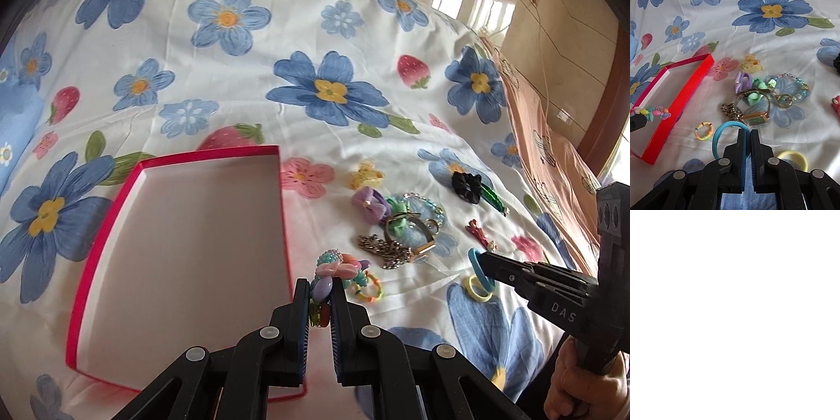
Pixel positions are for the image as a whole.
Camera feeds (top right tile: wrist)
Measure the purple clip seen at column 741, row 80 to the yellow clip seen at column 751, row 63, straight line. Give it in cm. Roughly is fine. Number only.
4

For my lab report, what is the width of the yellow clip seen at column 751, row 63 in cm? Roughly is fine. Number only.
4

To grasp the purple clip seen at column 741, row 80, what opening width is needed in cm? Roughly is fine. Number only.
3

